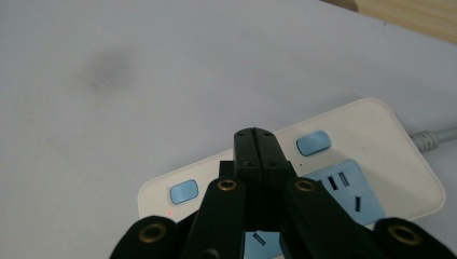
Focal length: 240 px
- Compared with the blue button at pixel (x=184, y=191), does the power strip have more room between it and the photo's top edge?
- No.
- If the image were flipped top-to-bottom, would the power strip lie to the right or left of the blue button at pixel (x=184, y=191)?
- Right.
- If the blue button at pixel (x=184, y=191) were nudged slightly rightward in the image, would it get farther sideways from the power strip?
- No.
